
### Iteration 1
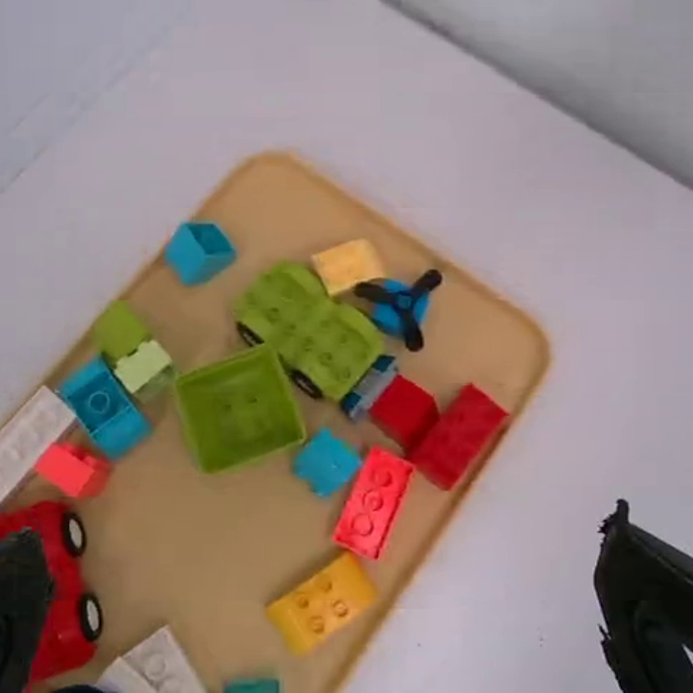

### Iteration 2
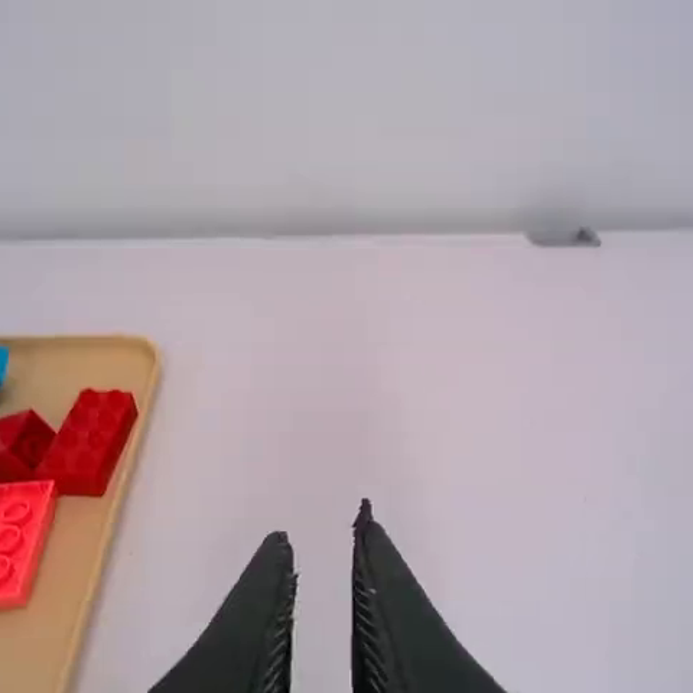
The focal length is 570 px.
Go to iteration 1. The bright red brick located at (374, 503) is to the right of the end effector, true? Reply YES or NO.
YES
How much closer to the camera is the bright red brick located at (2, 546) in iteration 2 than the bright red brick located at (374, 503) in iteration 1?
0.093 m
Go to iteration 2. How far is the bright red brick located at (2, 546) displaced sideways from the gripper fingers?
left by 0.149 m
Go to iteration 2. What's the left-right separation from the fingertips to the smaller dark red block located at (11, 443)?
left by 0.161 m
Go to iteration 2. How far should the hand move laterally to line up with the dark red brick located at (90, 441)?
left by 0.125 m
